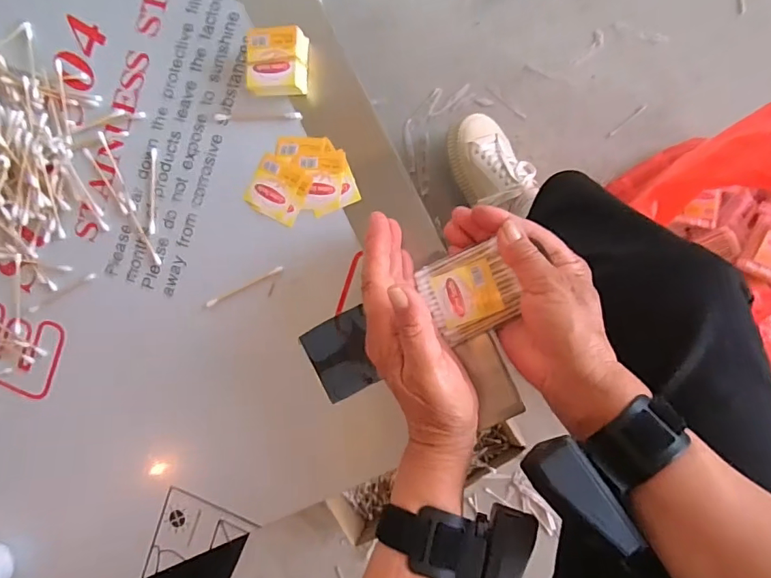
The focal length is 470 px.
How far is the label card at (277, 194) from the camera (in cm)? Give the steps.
Endpoints: (290, 159), (263, 215)
Physical size ≈ 5.0 cm
Apparent size = √((290 - 263)² + (215 - 159)²) = 62 px
Depth = focal length · physical size / apparent size = 470 · 5.0 / 62 = 37.9 cm
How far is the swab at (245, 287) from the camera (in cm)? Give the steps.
Endpoints: (204, 307), (283, 267)
Physical size ≈ 7.1 cm
Apparent size = √((283 - 204)² + (307 - 267)²) = 89 px
Depth = focal length · physical size / apparent size = 470 · 7.1 / 89 = 37.5 cm
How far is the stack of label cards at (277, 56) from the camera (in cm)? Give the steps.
Endpoints: (277, 26), (277, 96)
Physical size ≈ 5.4 cm
Apparent size = 96 - 26 = 70 px
Depth = focal length · physical size / apparent size = 470 · 5.4 / 70 = 36.3 cm
